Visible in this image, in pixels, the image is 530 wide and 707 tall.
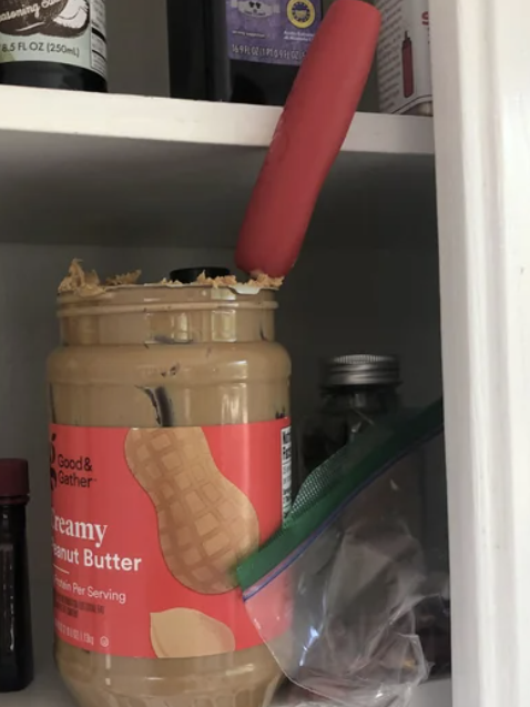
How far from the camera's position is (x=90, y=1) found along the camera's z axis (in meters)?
0.50

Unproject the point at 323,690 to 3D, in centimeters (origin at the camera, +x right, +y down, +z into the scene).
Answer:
(3, 19, 49)

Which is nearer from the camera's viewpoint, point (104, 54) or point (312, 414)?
point (104, 54)

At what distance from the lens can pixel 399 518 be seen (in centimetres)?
57

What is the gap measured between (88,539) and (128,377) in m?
0.09

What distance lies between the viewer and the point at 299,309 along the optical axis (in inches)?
32.8

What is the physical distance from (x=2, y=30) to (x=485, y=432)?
0.33m

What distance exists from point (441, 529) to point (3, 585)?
0.97 feet

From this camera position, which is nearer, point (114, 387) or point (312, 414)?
point (114, 387)

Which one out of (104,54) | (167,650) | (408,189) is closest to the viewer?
(167,650)

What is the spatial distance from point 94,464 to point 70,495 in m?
0.03

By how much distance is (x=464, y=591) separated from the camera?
1.54 ft

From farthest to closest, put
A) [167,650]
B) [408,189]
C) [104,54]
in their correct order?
[408,189], [104,54], [167,650]

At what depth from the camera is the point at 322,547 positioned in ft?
1.69

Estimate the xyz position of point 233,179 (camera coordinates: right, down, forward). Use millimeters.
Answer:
(-20, -108, 554)

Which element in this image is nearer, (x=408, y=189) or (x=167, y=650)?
(x=167, y=650)

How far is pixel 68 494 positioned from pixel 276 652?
144mm

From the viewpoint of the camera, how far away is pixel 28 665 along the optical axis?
0.54 m

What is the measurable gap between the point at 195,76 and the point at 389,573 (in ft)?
1.10

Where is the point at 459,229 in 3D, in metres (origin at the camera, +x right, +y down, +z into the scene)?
(0.10, -0.06, 0.47)

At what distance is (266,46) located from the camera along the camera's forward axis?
1.80ft

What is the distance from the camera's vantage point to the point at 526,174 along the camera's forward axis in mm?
474

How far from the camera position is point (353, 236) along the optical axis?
0.79m
